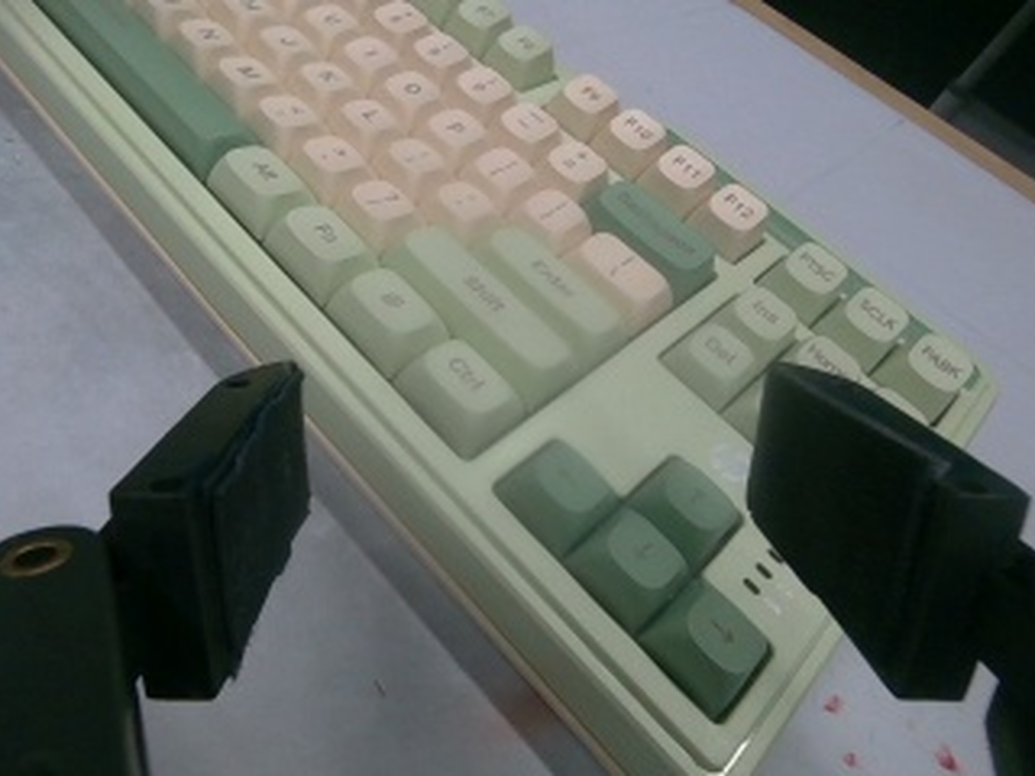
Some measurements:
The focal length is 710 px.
(1) In the picture, would the green spacebar be moved right or left to get to the Ctrl key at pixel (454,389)?
Solution: right
(2) Horizontally in the image, is the green spacebar on the left or the right of the keyboard at pixel (447,231)?
Solution: left
(3) Can you confirm whether the Ctrl key is wider than 1 cm? Write 1 for yes and 0 for no.
Solution: 1
(4) With respect to the picture, does the Ctrl key head down or up to reach the green spacebar?
Solution: up
(5) Down or up in the picture: which way must the keyboard at pixel (447,231) go to end up at the Ctrl key?
Solution: down
